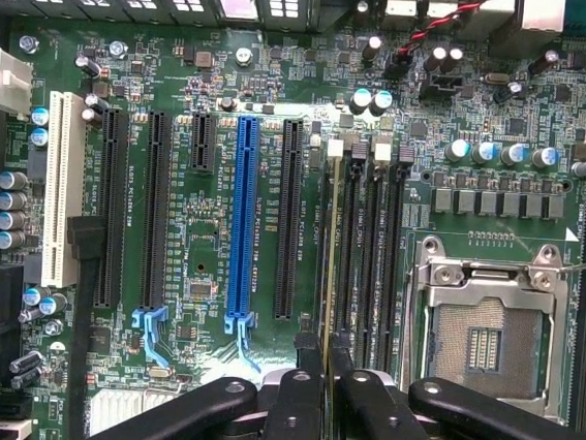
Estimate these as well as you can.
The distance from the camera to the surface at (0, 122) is 18.9 cm.
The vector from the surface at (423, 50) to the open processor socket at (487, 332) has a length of 13.6 cm.
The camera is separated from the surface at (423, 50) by 18.9 cm.
